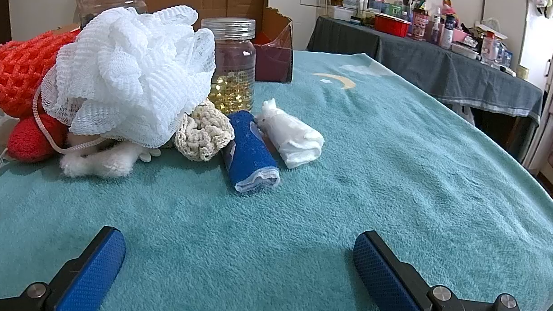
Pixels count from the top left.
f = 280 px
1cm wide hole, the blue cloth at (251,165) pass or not No.
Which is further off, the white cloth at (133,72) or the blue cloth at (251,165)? The blue cloth.
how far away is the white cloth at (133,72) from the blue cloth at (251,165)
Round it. 3in.
